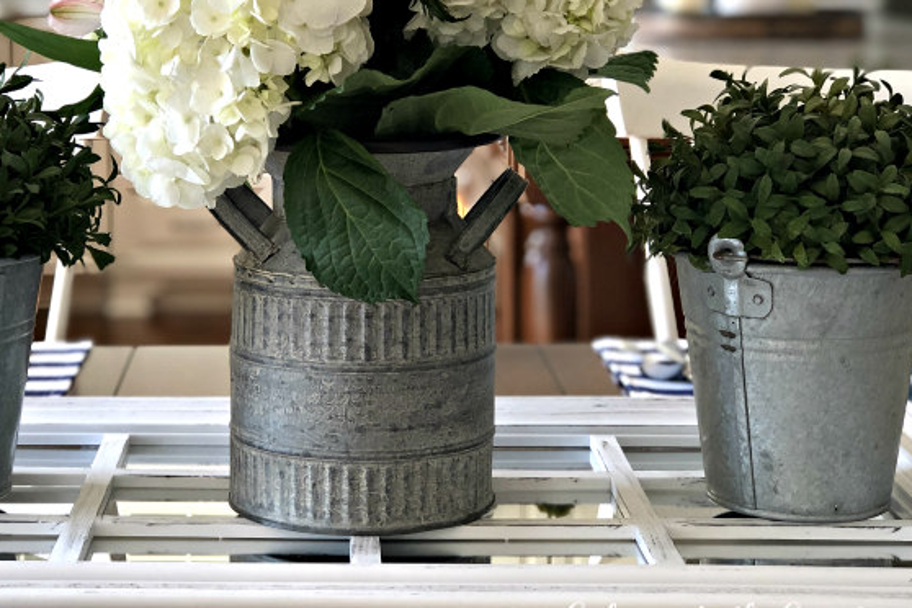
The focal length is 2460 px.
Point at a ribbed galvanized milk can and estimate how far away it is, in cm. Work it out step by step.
Location: (365, 370)
Endpoints: (332, 530), (407, 147)
Size in pixels = √((407 − 332)² + (530 − 147)²) = 390 px
True size ≈ 21.5 cm
Distance from the camera = focal length × true size / size in pixels = 2460 × 21.5 / 390 = 135.6 cm
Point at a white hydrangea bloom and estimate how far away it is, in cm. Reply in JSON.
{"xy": [228, 41], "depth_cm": 124.8}
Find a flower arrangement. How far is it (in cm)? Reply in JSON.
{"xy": [357, 22], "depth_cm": 127.0}
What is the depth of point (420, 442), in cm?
135.1
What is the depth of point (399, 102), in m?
1.283
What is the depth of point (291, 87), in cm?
128.0
